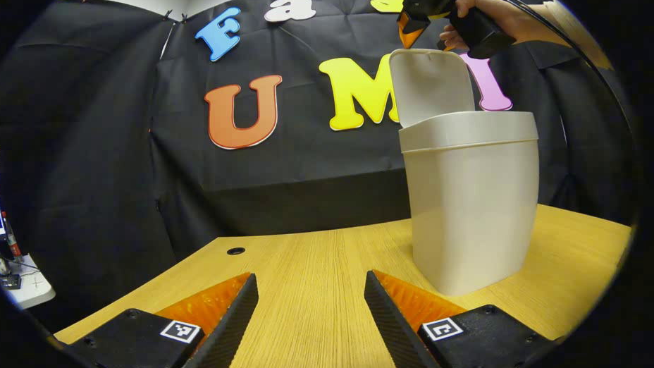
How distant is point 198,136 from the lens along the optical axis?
69.0 centimetres

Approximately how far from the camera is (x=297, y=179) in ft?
2.236

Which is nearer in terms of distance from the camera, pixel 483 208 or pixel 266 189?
pixel 483 208

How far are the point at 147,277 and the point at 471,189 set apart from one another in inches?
36.96

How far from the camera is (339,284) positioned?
359mm

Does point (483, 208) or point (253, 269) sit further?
point (253, 269)

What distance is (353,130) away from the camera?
68.5 centimetres

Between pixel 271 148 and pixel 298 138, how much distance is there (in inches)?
3.66

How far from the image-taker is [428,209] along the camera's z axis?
31.2 centimetres

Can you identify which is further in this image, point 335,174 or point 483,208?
point 335,174

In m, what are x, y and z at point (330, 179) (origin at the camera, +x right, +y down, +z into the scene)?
(0.012, -0.016, 0.673)

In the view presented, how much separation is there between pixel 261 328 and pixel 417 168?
0.352 m

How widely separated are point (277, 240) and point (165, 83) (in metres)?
0.835

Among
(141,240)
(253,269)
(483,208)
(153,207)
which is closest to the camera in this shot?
(483,208)

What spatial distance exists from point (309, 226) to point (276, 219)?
11.1cm

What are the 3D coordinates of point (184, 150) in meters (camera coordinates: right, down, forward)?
(-0.508, -0.137, 0.682)

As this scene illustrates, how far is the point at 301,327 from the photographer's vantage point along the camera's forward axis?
24.2cm

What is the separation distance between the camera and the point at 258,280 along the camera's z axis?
392mm

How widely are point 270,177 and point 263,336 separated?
53.9 cm

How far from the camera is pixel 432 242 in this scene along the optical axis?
307mm

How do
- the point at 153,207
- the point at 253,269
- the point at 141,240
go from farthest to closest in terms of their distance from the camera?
the point at 153,207
the point at 141,240
the point at 253,269

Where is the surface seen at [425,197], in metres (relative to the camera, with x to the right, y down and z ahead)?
(0.149, 0.022, 0.318)

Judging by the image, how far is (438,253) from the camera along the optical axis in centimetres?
28.4
